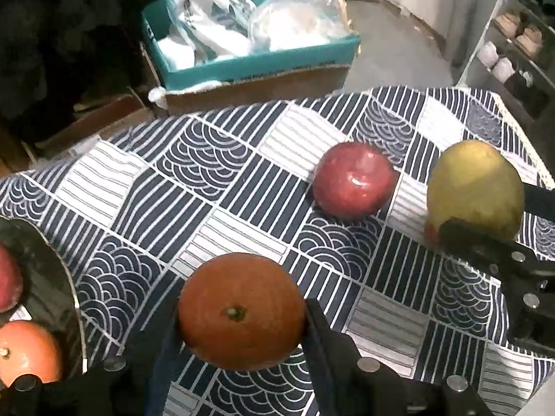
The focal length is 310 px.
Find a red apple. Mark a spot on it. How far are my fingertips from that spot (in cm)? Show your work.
Where the fingertips would meet: at (238, 305), depth ≈ 13.1 cm
Red apple: at (355, 187), depth ≈ 23.5 cm
Forward = object depth - fingertip depth = 23.5 - 13.1 = 10.4 cm
Right of the fingertips ≈ 9.4 cm
Down from the fingertips ≈ -6.4 cm
Distance = √(forward² + right² + down²) = √(10.4² + 9.4² + (-6.4)²) = 15.4 cm
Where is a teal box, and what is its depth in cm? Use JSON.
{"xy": [257, 58], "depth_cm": 42.2}
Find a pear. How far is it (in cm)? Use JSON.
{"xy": [474, 190], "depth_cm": 12.1}
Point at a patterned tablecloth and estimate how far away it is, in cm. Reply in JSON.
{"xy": [140, 207], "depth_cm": 25.9}
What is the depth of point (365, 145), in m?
0.248
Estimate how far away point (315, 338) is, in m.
0.091
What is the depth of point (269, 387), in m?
0.206
